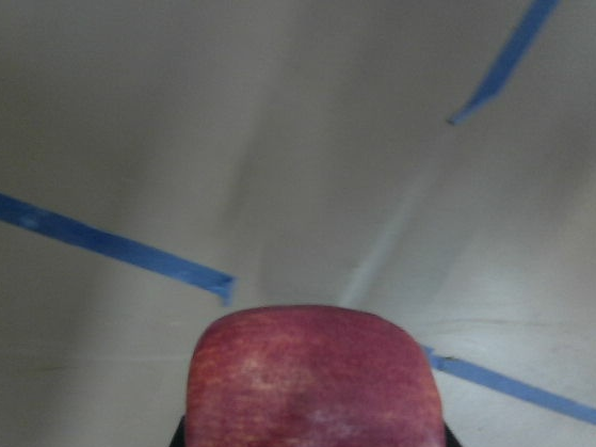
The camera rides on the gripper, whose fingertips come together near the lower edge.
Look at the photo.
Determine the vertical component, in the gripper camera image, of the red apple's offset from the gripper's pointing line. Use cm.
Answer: Up: 2.3 centimeters.
